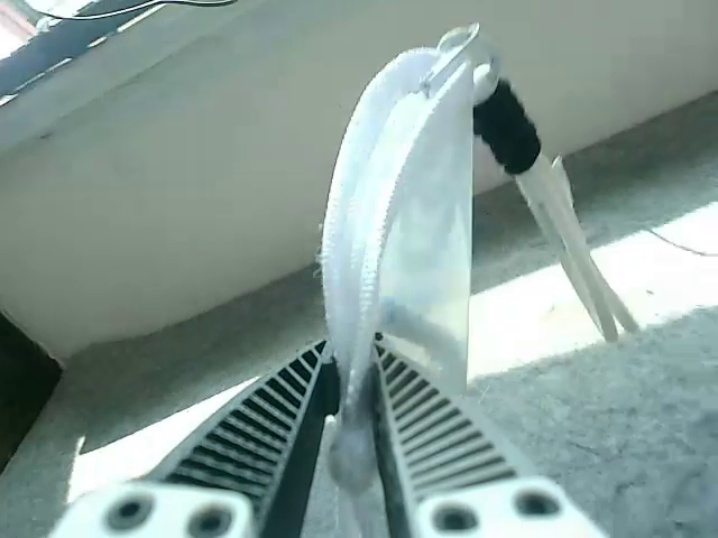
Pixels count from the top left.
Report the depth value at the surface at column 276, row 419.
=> ~10 centimetres.
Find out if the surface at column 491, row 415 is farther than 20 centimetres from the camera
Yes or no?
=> Yes.
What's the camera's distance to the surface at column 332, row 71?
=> ~44 centimetres.
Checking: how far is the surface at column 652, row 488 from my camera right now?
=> ~23 centimetres.
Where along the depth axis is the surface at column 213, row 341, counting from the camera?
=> ~52 centimetres.
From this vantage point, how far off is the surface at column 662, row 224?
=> ~36 centimetres.
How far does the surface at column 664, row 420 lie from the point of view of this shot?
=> ~25 centimetres.
